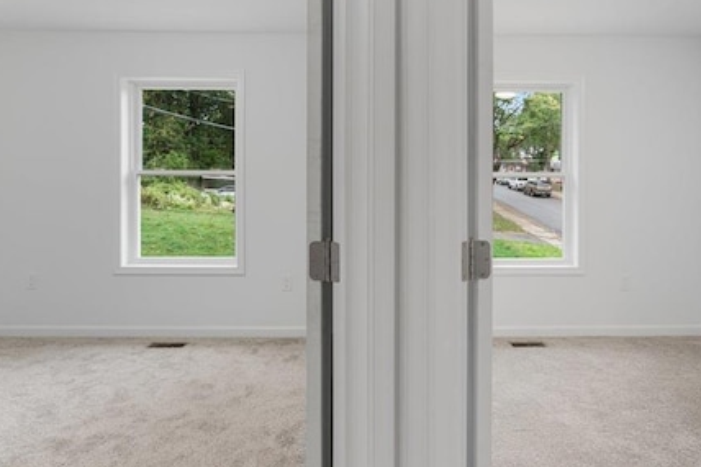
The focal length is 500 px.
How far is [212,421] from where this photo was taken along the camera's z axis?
272 centimetres

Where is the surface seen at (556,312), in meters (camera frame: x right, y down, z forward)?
(1.72, 0.65, 4.04)

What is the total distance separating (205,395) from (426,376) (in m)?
2.29

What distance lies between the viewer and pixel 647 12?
3.26 m

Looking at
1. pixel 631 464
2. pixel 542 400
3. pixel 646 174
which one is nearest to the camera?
pixel 631 464

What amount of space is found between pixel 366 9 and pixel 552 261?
361 centimetres

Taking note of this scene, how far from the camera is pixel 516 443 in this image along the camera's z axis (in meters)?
2.38

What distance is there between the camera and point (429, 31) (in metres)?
1.03

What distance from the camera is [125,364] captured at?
3.63 m

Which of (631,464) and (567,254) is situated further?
(567,254)

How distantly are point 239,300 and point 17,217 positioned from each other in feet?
6.31

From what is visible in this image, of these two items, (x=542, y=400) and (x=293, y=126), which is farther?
(x=293, y=126)

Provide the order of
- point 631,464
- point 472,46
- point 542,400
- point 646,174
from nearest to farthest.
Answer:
point 472,46
point 631,464
point 542,400
point 646,174

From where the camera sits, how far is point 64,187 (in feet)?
13.9

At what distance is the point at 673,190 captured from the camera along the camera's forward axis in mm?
3859

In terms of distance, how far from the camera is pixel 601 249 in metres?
3.97

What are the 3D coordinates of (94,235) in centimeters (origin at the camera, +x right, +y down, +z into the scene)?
(-206, 0, 426)

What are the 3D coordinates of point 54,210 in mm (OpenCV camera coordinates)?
(-2376, -204, 4271)

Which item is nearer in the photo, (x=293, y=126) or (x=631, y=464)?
(x=631, y=464)

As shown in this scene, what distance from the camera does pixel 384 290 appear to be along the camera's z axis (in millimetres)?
1096

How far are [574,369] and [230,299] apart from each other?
2.67 metres

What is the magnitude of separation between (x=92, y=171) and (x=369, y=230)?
150 inches

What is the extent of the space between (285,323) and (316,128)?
324 centimetres
